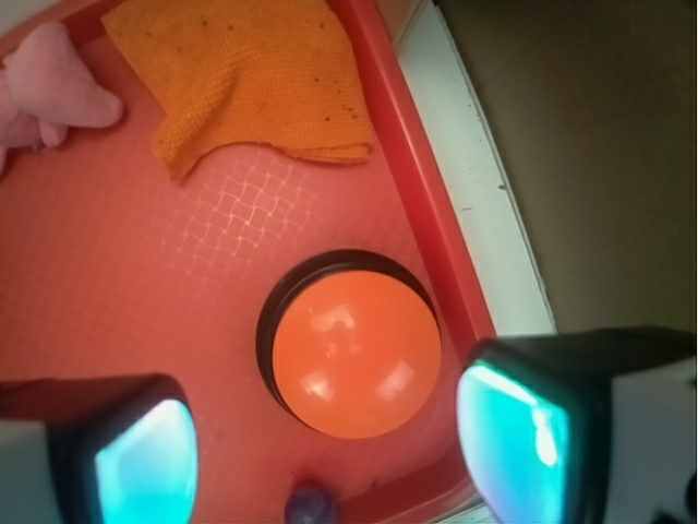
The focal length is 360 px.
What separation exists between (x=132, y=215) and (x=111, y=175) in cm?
2.1

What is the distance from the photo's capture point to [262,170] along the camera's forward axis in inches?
6.66

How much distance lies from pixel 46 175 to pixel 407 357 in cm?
18.4

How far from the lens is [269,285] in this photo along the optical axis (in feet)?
0.565

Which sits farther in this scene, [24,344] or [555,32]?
[24,344]

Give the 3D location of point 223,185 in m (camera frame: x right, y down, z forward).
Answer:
(-0.051, -0.038, 0.168)

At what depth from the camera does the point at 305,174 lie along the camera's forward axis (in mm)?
171

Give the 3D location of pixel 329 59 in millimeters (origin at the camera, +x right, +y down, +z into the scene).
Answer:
(-1, -87, 147)

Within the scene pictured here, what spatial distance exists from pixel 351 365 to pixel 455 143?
12.3 cm

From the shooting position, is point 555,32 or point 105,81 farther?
point 105,81

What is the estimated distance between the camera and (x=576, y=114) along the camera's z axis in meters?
0.137

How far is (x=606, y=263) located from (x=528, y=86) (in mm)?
85

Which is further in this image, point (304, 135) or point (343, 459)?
point (343, 459)

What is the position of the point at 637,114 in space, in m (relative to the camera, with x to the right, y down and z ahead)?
(0.106, -0.053, 0.114)

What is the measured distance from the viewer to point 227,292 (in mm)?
170

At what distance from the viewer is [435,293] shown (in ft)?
0.585

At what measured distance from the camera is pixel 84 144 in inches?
6.34

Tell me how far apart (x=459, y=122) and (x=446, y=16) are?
0.057 m

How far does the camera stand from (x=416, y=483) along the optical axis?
0.581ft

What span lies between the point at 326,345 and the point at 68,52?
0.157 metres

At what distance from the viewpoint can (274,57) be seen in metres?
0.137
